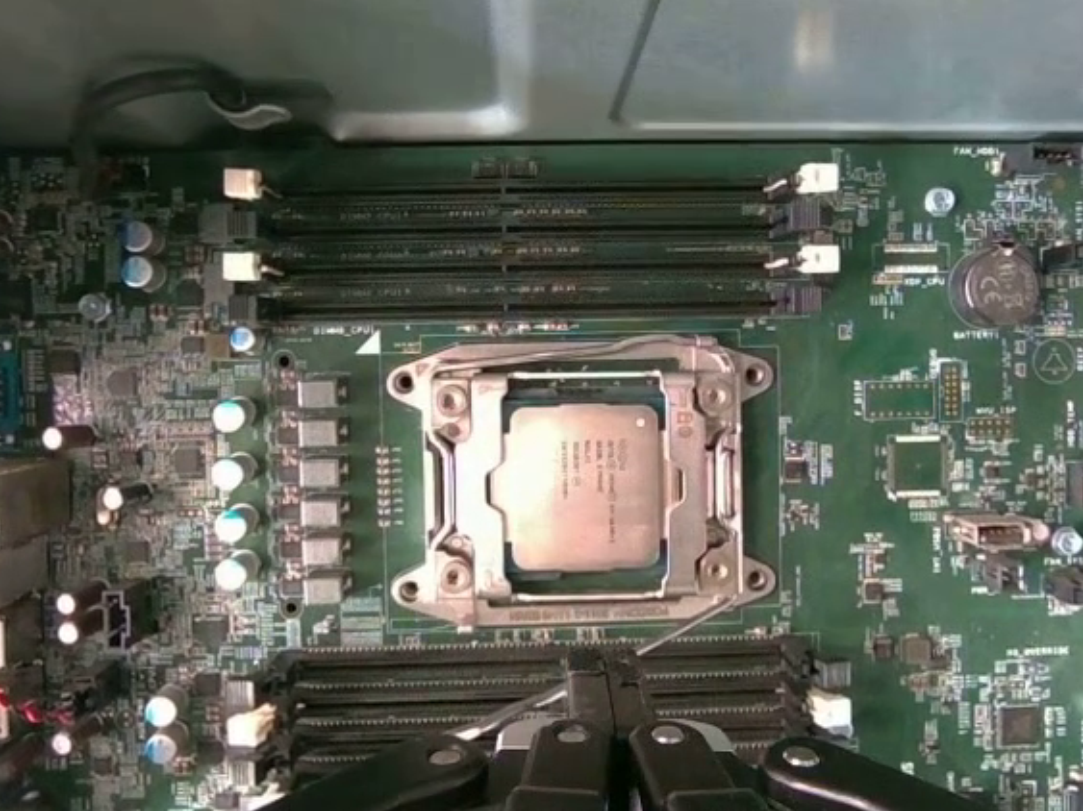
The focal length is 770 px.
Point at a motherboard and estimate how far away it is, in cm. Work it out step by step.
Position in the image: (404, 421)
Edge pixels: (518, 147), (519, 698)
Apparent size = √((519 − 518)² + (698 − 147)²) = 551 px
Physical size ≈ 14.7 cm
Distance from the camera = focal length × physical size / apparent size = 770 × 14.7 / 551 = 20.5 cm
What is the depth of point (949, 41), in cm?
14.7
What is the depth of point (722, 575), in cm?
20.1
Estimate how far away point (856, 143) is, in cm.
20.7
